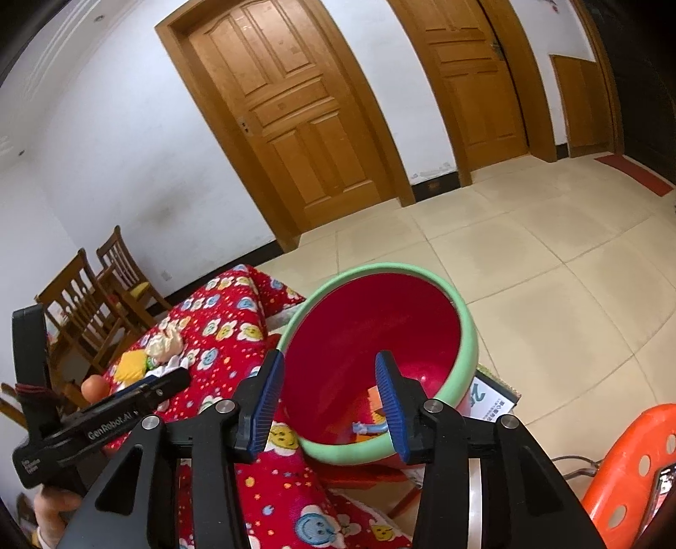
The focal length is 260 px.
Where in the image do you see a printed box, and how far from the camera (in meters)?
(492, 399), 0.347 meters

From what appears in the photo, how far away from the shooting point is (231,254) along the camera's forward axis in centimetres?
187.1

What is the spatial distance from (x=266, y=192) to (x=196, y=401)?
1.664 metres

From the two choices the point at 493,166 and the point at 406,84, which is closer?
the point at 406,84

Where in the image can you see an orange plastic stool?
(630, 469)

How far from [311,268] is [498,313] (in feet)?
3.471

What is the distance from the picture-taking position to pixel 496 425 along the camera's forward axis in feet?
0.214

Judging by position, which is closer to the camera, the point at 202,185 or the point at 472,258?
the point at 472,258

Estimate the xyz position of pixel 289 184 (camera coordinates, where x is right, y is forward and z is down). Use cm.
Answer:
(-31.0, 175.0, -74.7)

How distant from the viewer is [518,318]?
0.718 metres

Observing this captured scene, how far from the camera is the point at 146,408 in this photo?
0.391 feet

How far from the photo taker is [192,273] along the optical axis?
6.463 feet

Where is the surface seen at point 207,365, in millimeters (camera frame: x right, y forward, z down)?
(-160, 298, 98)

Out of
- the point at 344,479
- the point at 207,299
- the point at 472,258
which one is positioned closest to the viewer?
the point at 344,479

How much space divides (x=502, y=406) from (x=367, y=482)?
24.8 centimetres

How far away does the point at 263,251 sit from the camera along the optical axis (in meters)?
1.856

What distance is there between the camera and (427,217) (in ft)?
4.657

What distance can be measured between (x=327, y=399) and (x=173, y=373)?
26.1cm

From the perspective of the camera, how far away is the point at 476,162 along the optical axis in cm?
161.2
